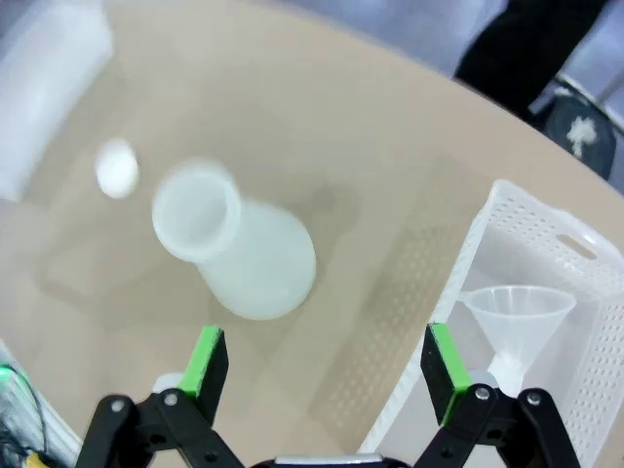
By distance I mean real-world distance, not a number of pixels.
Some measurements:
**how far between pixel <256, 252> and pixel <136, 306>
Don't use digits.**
Twenty centimetres.

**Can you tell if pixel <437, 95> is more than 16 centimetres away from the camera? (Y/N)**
Y.

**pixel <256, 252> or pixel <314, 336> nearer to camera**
Pixel <256, 252>.

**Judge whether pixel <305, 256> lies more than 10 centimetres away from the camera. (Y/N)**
Y.

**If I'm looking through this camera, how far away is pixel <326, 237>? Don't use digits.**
Thirty-four centimetres.

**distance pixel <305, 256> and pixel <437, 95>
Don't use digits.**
Twenty-four centimetres.

